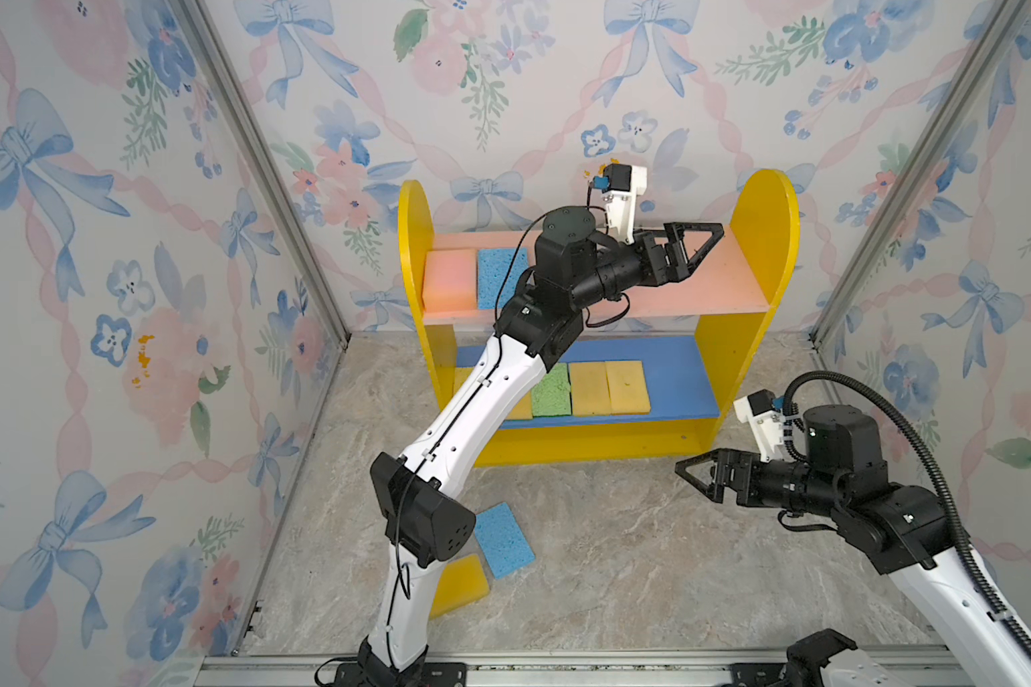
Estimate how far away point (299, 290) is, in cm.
108.4
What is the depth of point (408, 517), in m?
0.547
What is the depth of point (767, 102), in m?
0.859
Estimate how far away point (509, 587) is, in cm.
85.7
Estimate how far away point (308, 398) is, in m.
1.136
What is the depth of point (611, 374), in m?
0.943
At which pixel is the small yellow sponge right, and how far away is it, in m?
(627, 389), 0.922 m
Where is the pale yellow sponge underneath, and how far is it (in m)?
(591, 393), 0.917 m
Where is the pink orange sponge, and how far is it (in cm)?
(452, 274), 70.5 cm
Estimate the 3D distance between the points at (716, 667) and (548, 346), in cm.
60.4
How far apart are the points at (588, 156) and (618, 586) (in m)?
0.778
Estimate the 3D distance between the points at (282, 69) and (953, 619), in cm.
113.2
